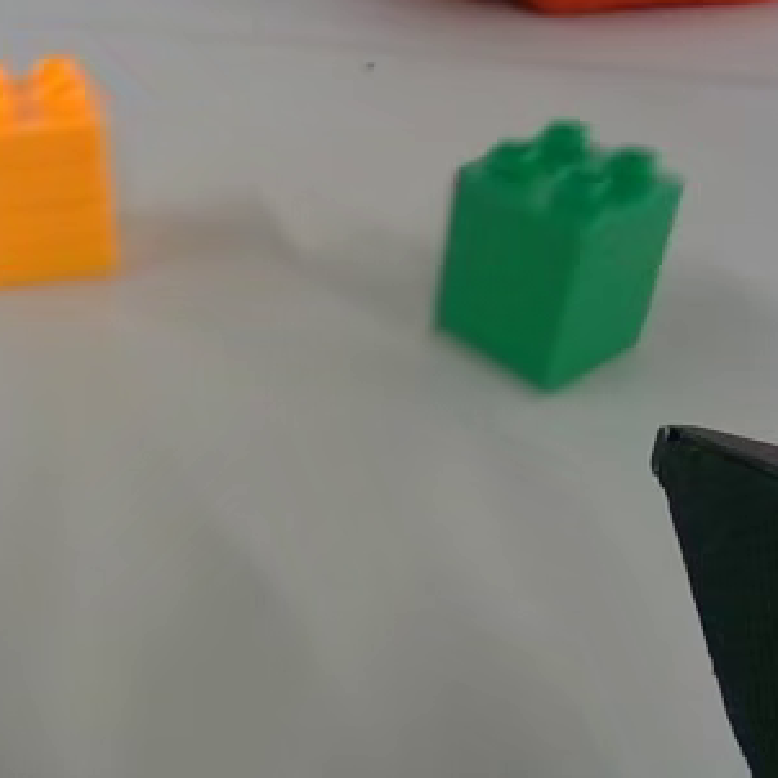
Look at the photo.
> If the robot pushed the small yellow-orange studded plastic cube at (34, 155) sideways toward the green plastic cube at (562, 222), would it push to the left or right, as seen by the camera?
right
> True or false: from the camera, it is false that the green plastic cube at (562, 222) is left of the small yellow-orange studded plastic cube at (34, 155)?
true
